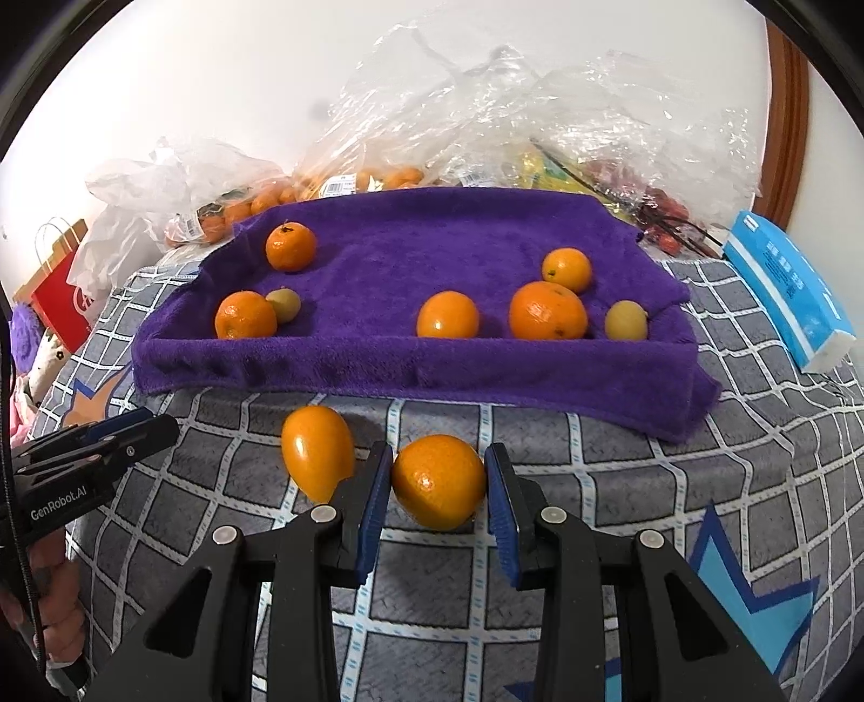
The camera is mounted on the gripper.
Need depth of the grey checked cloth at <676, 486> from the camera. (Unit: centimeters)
Around 10.5 cm
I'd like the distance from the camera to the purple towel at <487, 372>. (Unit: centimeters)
Around 14.4 cm
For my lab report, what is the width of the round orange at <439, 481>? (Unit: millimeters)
Around 32 mm
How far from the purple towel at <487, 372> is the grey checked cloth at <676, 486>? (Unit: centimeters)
Around 9.8 cm
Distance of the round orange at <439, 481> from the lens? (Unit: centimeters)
Around 10.2 cm
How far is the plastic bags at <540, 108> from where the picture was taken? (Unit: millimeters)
Around 256 mm
